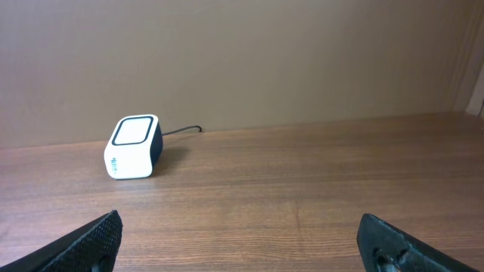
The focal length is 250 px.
To be level with the boxy white scanner, the gripper must still advance 330 mm.
To center on the boxy white scanner, the arm must translate left.
